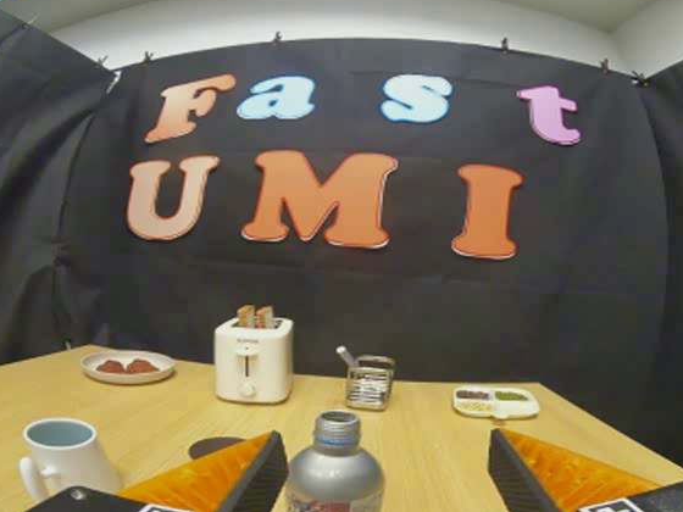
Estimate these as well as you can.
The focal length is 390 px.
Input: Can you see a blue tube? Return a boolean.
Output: False
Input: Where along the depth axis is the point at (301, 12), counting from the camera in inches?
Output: 47.8 in.
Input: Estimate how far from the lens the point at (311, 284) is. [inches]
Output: 37.9 in.
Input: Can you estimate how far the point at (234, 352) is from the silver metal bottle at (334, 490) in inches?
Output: 19.0 in.
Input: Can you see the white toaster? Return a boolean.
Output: True
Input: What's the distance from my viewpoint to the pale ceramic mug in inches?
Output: 9.0 in.
